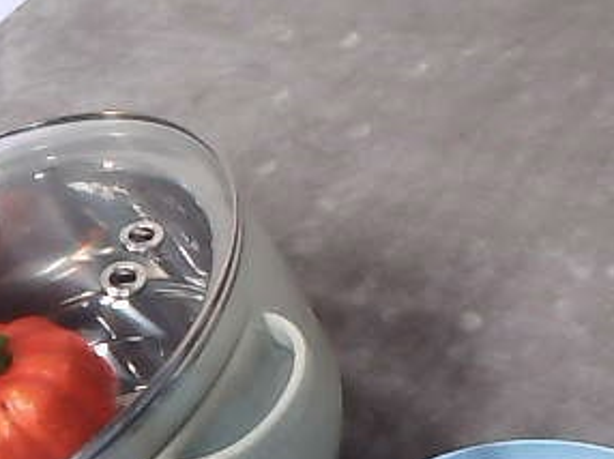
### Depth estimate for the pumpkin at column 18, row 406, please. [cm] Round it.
39 centimeters

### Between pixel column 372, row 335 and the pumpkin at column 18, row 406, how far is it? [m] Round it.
0.18 meters

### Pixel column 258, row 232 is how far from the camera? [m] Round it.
0.38 meters

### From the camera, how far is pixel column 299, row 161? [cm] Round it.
62 centimeters

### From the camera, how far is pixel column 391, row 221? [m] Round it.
0.55 meters

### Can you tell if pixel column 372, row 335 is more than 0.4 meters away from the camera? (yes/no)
yes

